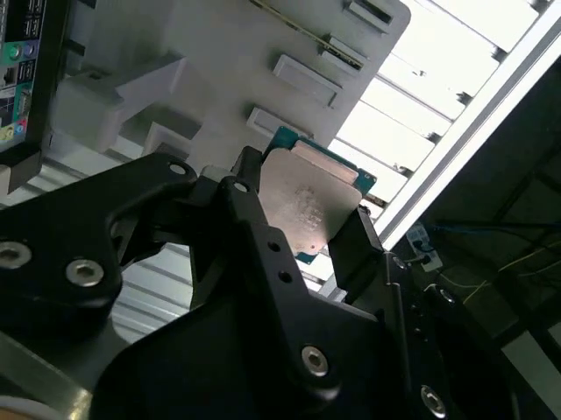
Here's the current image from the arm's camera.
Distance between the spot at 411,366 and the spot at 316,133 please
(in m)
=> That's roughly 0.257 m.
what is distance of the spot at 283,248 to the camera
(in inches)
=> Looks like 3.4 in.
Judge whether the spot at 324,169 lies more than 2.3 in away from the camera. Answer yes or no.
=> yes
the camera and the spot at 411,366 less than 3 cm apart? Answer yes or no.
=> no
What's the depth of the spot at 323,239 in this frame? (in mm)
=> I'd say 151 mm.
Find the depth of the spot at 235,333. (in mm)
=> Roughly 69 mm from the viewpoint.
